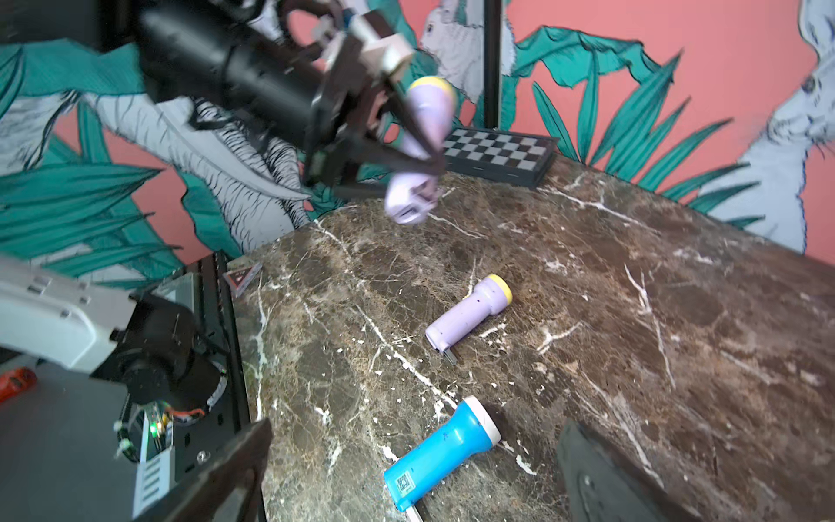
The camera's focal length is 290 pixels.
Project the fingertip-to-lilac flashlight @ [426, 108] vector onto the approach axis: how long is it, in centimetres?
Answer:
21.6 cm
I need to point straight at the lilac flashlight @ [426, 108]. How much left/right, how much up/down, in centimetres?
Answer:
right: 0.9 cm, then up: 9.1 cm
